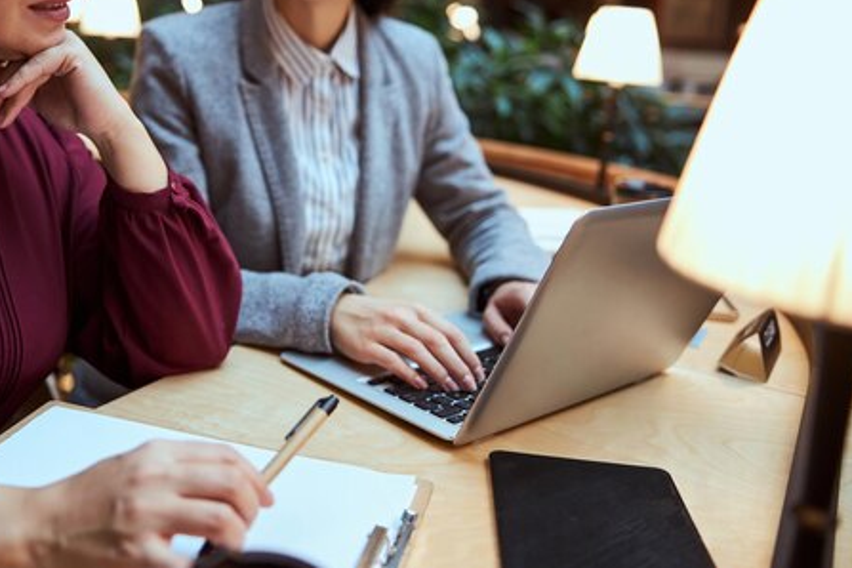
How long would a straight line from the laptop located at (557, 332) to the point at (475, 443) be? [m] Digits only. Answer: 0.13
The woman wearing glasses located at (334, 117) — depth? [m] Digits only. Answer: 1.76
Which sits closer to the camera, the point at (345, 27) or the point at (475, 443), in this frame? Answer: point at (475, 443)
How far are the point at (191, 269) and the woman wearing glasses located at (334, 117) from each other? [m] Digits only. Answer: 0.44
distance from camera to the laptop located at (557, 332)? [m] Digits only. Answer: 1.22
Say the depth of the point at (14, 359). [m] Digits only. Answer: 1.28
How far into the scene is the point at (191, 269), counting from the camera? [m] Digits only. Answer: 1.38
